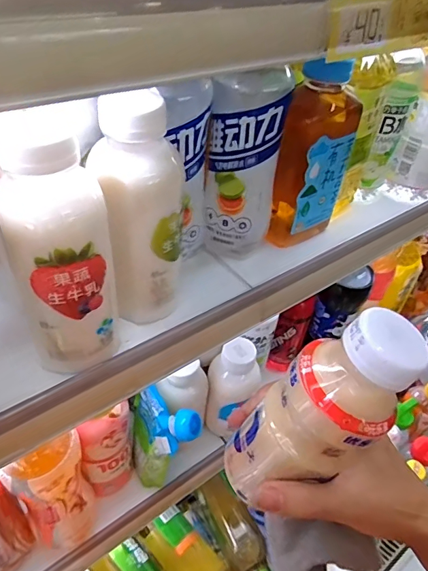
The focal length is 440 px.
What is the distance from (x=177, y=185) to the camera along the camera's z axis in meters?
0.29

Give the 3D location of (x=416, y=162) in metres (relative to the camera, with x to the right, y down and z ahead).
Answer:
(0.229, -0.140, 0.486)

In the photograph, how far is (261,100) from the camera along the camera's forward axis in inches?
12.75

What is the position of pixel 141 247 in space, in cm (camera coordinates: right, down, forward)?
(-5.0, -2.6, 29.9)

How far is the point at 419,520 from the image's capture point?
27.4 centimetres

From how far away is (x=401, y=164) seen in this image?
49.7 cm

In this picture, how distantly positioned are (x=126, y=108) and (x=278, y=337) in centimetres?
42.1

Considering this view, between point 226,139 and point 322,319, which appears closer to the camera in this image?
point 226,139

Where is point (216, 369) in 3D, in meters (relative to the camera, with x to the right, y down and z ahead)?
(0.002, 0.101, 0.524)

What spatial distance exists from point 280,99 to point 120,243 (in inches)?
6.36

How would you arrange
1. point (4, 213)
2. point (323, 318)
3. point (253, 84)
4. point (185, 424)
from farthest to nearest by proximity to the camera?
point (323, 318) → point (185, 424) → point (253, 84) → point (4, 213)

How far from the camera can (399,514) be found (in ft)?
0.89

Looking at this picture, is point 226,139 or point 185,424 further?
point 185,424

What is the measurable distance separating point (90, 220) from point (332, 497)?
0.22m

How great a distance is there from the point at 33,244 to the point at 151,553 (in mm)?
588

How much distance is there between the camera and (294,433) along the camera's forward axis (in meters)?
0.24

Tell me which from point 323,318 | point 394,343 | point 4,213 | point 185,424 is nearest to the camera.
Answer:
point 394,343

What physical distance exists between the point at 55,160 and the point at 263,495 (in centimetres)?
22.1

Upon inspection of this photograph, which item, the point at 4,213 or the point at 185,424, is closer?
the point at 4,213

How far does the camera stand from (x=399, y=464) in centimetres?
28.5

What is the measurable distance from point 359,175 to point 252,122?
0.654 feet

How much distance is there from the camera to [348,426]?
0.720 ft

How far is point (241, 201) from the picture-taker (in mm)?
371
